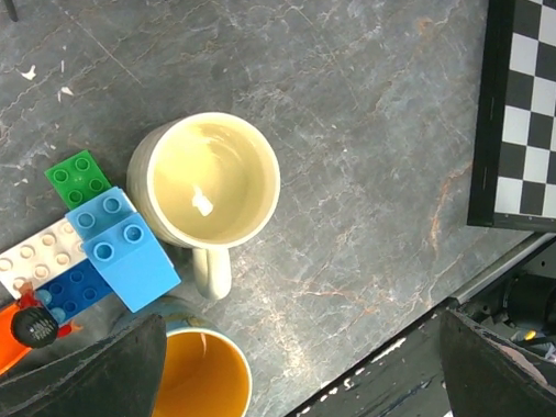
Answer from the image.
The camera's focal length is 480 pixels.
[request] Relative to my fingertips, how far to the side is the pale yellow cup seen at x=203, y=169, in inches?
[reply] Left 3.2 inches
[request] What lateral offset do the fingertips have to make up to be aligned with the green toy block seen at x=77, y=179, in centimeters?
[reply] Left 15.2 centimeters
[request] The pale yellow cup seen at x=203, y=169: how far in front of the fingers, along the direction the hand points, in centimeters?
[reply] 22.8 centimeters
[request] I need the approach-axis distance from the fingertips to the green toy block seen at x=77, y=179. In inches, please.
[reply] 6.6 inches
